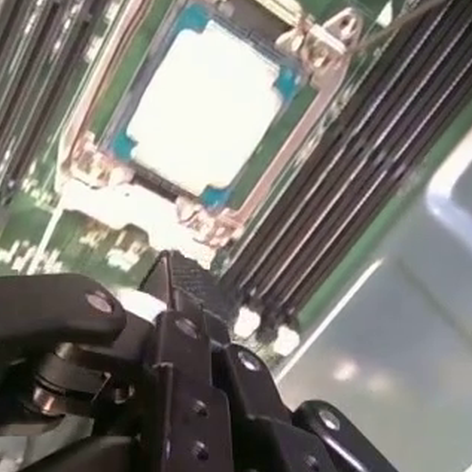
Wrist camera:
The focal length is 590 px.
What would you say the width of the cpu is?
Best guess: 0.042 m.
